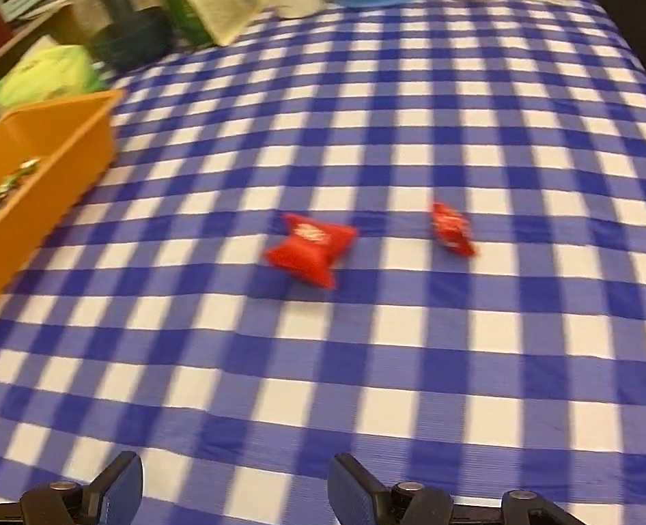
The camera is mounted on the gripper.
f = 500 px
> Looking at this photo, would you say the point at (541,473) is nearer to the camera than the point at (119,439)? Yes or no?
Yes
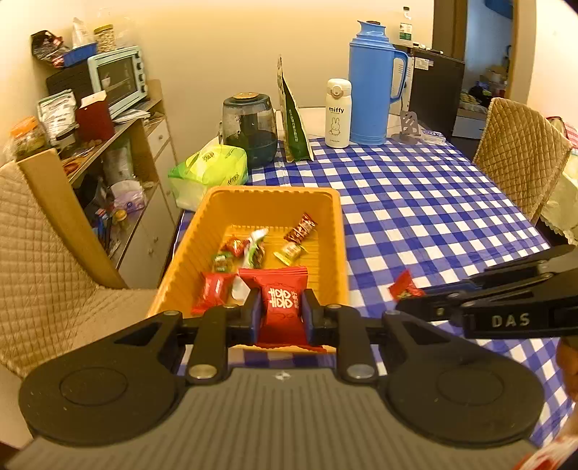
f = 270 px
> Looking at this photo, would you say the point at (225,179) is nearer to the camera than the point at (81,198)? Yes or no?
Yes
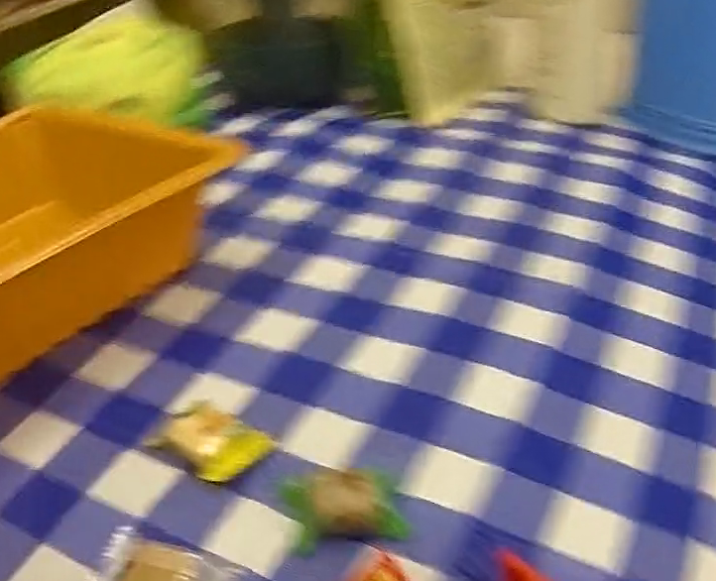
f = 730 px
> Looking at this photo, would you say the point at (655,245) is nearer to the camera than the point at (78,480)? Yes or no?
No
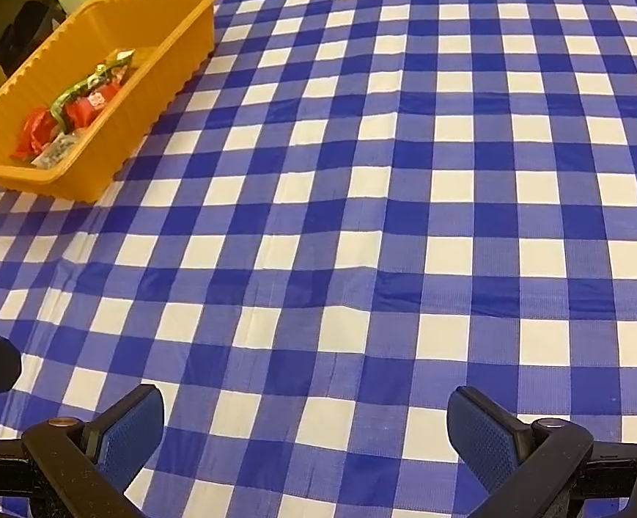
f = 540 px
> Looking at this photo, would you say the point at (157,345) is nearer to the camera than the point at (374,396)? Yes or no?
No
